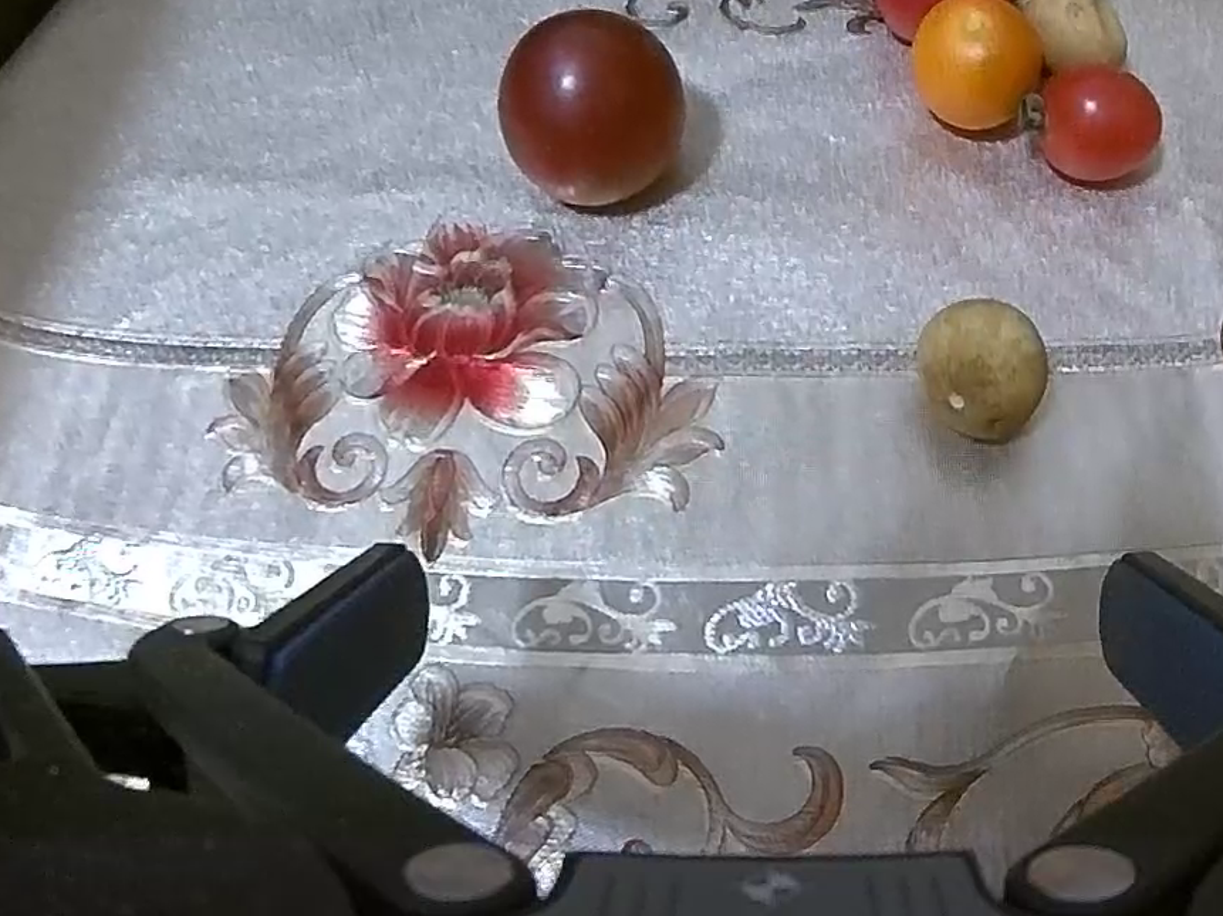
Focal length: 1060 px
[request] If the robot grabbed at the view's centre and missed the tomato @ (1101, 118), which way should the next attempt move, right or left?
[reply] Right.
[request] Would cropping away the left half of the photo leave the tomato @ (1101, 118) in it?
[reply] Yes.
